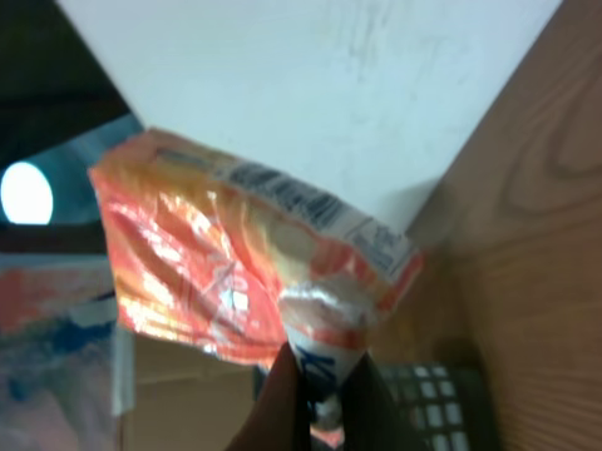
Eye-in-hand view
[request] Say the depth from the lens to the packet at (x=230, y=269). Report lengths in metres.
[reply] 0.101 m
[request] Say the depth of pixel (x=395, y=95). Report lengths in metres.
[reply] 0.341 m
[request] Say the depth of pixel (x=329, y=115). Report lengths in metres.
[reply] 0.361 m
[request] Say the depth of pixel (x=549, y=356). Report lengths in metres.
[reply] 0.337 m
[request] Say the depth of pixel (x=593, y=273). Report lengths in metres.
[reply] 0.275 m
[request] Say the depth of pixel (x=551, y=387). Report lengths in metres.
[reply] 0.340 m
